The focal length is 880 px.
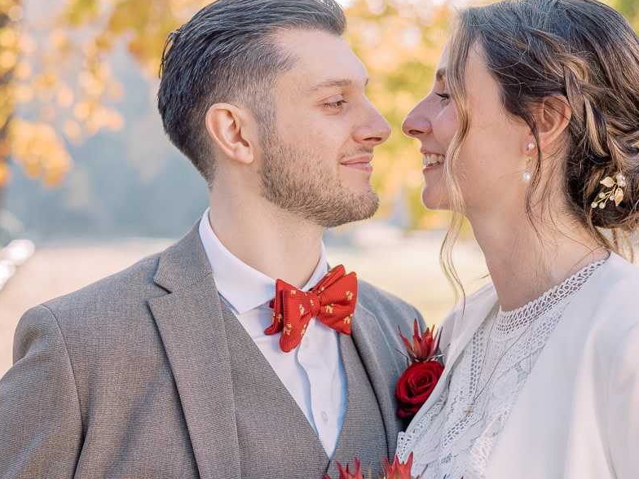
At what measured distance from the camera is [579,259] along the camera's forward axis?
7.25ft

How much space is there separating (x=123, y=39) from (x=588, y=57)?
22.9 feet

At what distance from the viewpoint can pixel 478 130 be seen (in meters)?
2.32

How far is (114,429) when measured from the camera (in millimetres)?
2114

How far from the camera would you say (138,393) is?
2.17m

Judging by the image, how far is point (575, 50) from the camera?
2195 mm

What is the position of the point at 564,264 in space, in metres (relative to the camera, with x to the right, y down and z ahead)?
(0.61, 0.06, 2.22)

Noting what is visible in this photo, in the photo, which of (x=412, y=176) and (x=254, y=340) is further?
(x=412, y=176)

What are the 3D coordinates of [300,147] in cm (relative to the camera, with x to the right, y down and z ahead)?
(-6, -27, 255)

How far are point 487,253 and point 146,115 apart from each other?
57275 millimetres

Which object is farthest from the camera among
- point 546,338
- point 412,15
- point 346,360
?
point 412,15

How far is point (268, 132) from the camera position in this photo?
257 cm

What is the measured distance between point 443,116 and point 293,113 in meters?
0.45

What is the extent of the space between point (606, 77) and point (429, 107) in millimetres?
513

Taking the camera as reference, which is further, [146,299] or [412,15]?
[412,15]

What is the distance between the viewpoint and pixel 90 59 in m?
7.99

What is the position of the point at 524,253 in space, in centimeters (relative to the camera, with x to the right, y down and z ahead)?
(53, 4, 230)

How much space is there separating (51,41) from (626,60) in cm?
799

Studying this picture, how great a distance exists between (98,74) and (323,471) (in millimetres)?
6831

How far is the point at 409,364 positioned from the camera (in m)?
2.75

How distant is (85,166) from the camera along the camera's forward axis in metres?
56.8

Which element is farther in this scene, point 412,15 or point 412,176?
point 412,176

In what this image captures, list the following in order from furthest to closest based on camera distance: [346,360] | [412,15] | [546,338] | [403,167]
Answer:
[403,167]
[412,15]
[346,360]
[546,338]
